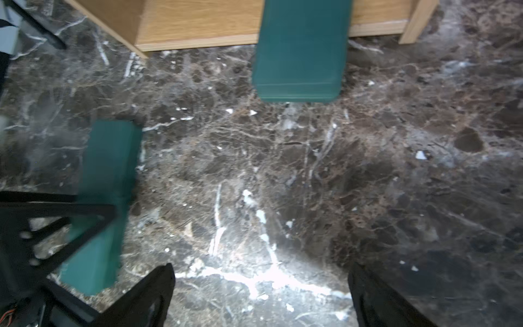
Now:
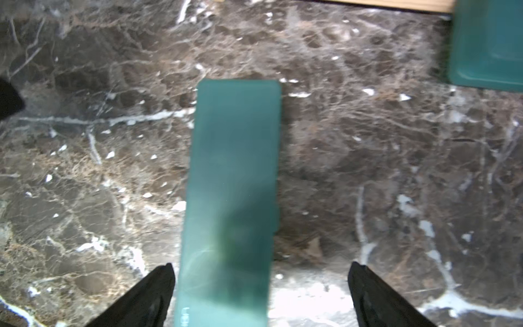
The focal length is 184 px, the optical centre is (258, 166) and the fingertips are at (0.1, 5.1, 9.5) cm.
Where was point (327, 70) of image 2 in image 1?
[205, 97]
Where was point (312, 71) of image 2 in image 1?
[195, 99]
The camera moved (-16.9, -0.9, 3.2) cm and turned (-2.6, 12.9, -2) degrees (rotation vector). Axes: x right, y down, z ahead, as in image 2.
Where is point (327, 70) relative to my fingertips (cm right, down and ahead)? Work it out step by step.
Same point in image 1: (205, 97)
Lens distortion: small
With the camera's turn undone = (205, 97) rotated by (2.6, -12.9, 2) degrees = (158, 77)
Disparity in x = 158 - 327 = -169 px
Pixels from centre = 158 - 258 = -100 px
Depth = (focal length · move right - pixels from centre · move ahead) / disparity = (184 · (-16.9) - (-100) · 3.2) / (-169) = (-3109.6 - (-320)) / (-169) = -2789.6 / (-169) = 16.5 cm
Right of the camera ≈ 6.2 cm
Down from the camera ≈ -8.1 cm
Offset = (right, down, depth) - fingertips = (6.2, -8.1, 16.5) - (0.1, 5.1, 9.5) = (6.1, -13.2, 7.0) cm
Would the fingertips close on that exact spot? no
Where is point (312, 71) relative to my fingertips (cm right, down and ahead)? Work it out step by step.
Same point in image 1: (195, 99)
Lens distortion: small
With the camera's turn undone = (195, 99) rotated by (2.6, -12.9, 2) degrees = (145, 78)
Disparity in x = 145 - 312 = -167 px
Pixels from centre = 145 - 258 = -113 px
Depth = (focal length · move right - pixels from centre · move ahead) / disparity = (184 · (-16.9) - (-113) · 3.2) / (-167) = (-3109.6 - (-361.6)) / (-167) = -2748 / (-167) = 16.5 cm
Right of the camera ≈ 4.9 cm
Down from the camera ≈ -8.0 cm
Offset = (right, down, depth) - fingertips = (4.9, -8.0, 16.5) - (0.1, 5.1, 9.5) = (4.8, -13.1, 7.0) cm
Would the fingertips close on that exact spot? no
